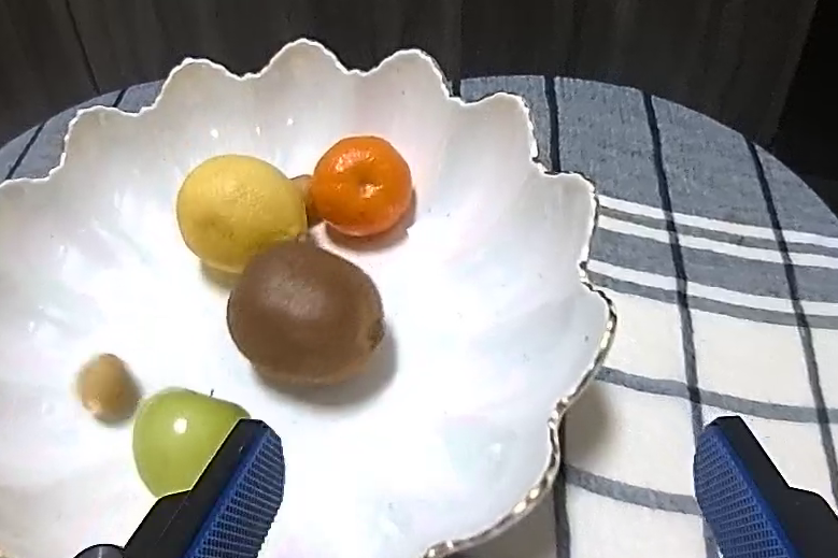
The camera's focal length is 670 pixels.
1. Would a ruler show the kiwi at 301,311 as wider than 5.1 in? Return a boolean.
False
